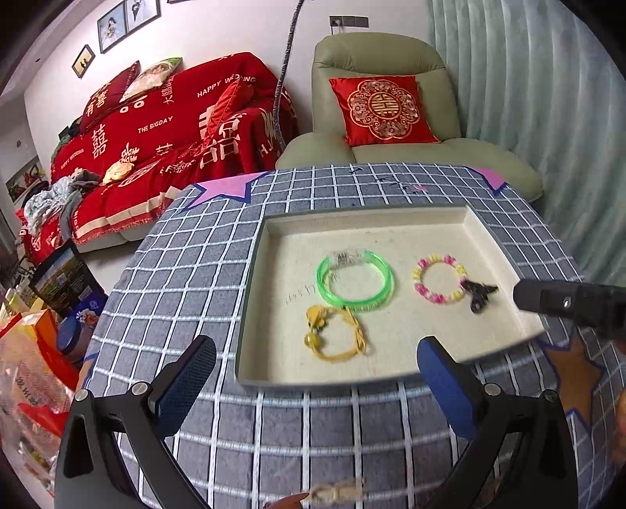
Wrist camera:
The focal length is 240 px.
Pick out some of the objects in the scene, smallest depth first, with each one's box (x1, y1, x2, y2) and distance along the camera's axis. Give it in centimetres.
- yellow cord bracelet: [304, 305, 367, 363]; 22.0 cm
- pink yellow bead bracelet: [413, 254, 467, 304]; 22.2 cm
- green plastic bracelet: [316, 250, 394, 312]; 26.0 cm
- white shallow box: [235, 206, 545, 388]; 30.2 cm
- red square cushion: [200, 78, 254, 139]; 80.4 cm
- red square cushion: [329, 76, 439, 147]; 82.4 cm
- red covered sofa: [20, 52, 298, 264]; 114.8 cm

